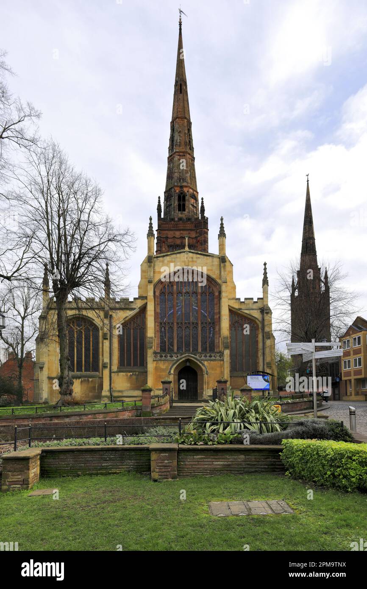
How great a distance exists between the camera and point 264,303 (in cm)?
3709

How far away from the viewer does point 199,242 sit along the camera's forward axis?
173 feet

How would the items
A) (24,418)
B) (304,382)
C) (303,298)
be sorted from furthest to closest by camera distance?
(303,298), (304,382), (24,418)

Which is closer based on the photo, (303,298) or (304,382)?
(304,382)

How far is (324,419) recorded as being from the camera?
457 inches

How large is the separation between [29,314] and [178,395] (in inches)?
649

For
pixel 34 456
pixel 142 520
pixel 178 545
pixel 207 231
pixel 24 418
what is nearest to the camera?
pixel 178 545

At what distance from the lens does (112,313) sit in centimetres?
3666

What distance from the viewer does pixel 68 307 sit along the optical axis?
35906 mm

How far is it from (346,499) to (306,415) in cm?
1502

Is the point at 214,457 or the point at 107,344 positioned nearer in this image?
the point at 214,457

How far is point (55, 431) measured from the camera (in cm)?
1819

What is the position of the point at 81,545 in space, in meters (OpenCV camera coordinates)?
(-1.36, 3.34, 5.81)

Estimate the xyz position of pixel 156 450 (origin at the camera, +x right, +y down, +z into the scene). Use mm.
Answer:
(-599, 3476, 9734)

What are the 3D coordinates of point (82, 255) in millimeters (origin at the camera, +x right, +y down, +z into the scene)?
(-5598, -2162, 24125)

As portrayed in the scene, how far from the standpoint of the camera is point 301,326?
3456cm

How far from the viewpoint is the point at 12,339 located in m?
43.4

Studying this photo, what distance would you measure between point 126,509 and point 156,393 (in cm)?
2774

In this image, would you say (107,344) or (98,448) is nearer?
(98,448)

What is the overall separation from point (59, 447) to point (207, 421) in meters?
3.68

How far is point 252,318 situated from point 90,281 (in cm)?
1713

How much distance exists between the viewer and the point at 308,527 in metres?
6.25

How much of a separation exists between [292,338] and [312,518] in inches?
1238
